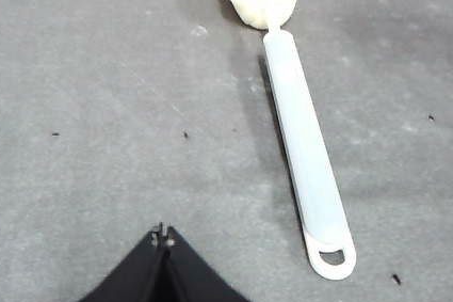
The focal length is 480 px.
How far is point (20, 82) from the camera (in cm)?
30.1
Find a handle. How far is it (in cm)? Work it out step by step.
Position in the image: (321, 209)
Opposite edges: (288, 159), (325, 149)
Size in pixels = √((325 − 288)² + (159 − 149)²) = 38 px
Actual size ≈ 1.9 cm
Depth = focal length × actual size ÷ size in pixels = 480 × 1.9 ÷ 38 = 24.0 cm
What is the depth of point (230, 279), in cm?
20.7
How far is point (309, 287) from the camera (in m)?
0.206
